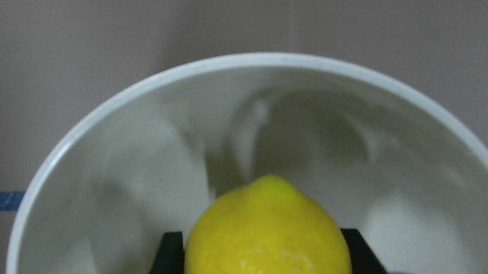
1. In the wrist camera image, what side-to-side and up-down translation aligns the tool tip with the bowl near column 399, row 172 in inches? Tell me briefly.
That's 2.5 in right and 1.0 in up.
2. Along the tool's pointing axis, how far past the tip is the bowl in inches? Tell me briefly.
Looks like 0.8 in.
